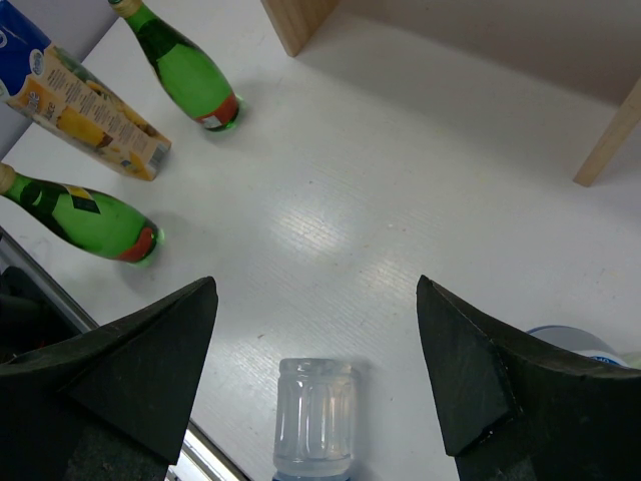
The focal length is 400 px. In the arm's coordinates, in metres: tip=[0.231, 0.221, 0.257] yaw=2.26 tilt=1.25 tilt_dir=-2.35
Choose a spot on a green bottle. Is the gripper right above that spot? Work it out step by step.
Green bottle: pixel (187, 74)
Spot straight below the gripper: (401, 348)
Gap right in the image ≈ -0.205 m
Gap up in the image ≈ 0.288 m
Image right, in the arm's axes = (cos(yaw), sin(yaw)) = (cos(2.26), sin(2.26)) = (-0.636, 0.772)
Image up, in the arm's axes = (-sin(yaw), cos(yaw)) = (-0.772, -0.636)
Move = gap right · image right + gap up · image up = -0.205 · (-0.636, 0.772) + 0.288 · (-0.772, -0.636) = (-0.092, -0.341) m
New position = tip + move = (0.231, 0.221) + (-0.092, -0.341) = (0.139, -0.120) m
Distance to move = √((-0.092)² + (-0.341)²) = 0.353 m
Lined up (within 0.02 m)? 0.353 ≥ 0.02, so no
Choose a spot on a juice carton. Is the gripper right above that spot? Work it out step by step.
Juice carton: pixel (45, 84)
Spot straight below the gripper: (401, 348)
Gap right in the image ≈ -0.304 m
Gap up in the image ≈ 0.235 m
Image right, in the arm's axes = (cos(yaw), sin(yaw)) = (cos(2.26), sin(2.26)) = (-0.636, 0.772)
Image up, in the arm's axes = (-sin(yaw), cos(yaw)) = (-0.772, -0.636)
Move = gap right · image right + gap up · image up = -0.304 · (-0.636, 0.772) + 0.235 · (-0.772, -0.636) = (0.012, -0.384) m
New position = tip + move = (0.231, 0.221) + (0.012, -0.384) = (0.243, -0.163) m
Distance to move = √(0.012² + (-0.384)²) = 0.384 m
Lined up (within 0.02 m)? 0.384 ≥ 0.02, so no
